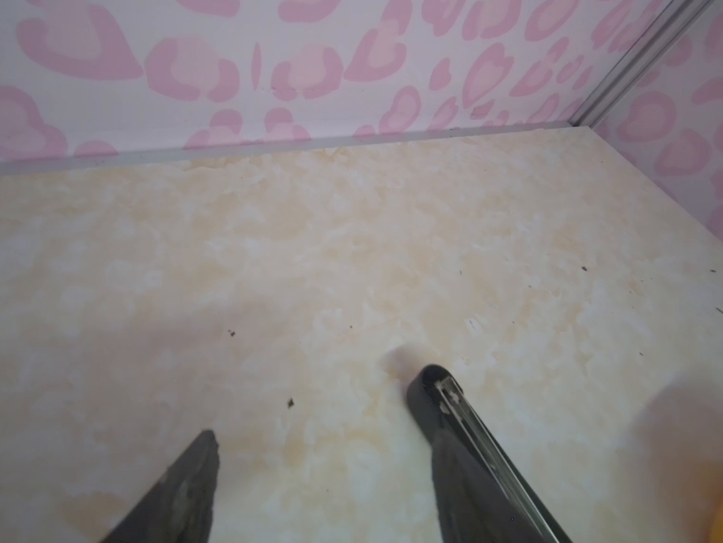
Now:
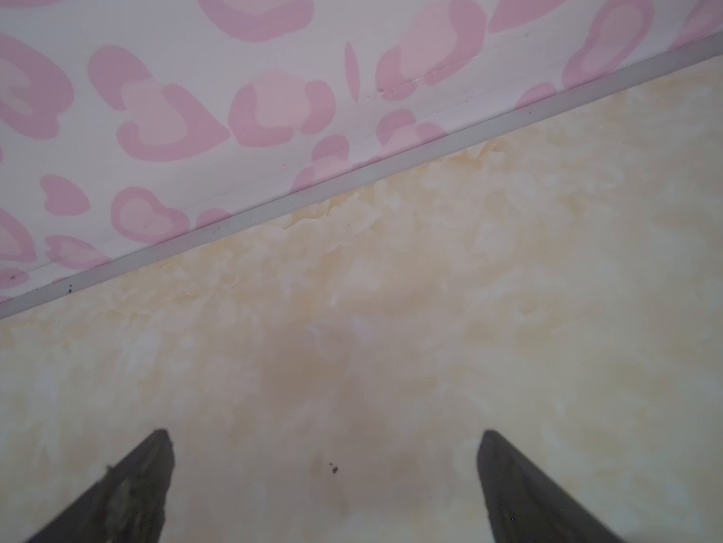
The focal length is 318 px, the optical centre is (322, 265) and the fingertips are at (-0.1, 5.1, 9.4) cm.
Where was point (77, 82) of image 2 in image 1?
out of view
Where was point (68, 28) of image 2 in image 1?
out of view
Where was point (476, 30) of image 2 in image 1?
[337, 73]
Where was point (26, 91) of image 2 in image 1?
out of view
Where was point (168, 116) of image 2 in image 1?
[85, 32]
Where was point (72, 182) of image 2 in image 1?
out of view
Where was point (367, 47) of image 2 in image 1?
[270, 53]
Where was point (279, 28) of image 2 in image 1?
[210, 7]
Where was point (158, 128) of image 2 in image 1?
[68, 39]
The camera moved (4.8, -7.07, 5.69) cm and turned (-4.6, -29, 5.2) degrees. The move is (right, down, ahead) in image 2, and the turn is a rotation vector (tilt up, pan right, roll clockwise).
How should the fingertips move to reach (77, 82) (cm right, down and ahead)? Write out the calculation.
Same point in image 1: out of view, so can't triangulate
Depth ≈ 18.5 cm
Right of the camera ≈ -14.2 cm
Down from the camera ≈ -10.0 cm
Offset = (right, down, depth) − fingertips = (-14.2, -10.0, 18.5) − (-0.1, 5.1, 9.4) = (-14.1, -15.1, 9.1) cm
If I closed now, would that point be between the fingertips? no
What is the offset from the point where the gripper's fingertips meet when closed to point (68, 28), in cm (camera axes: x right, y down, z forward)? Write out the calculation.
Same point in image 1: out of view, so can't triangulate
Depth ≈ 16.6 cm
Right of the camera ≈ -13.3 cm
Down from the camera ≈ -11.7 cm
Offset = (right, down, depth) − fingertips = (-13.3, -11.7, 16.6) − (-0.1, 5.1, 9.4) = (-13.2, -16.8, 7.2) cm
If I closed now, would that point be between the fingertips? no
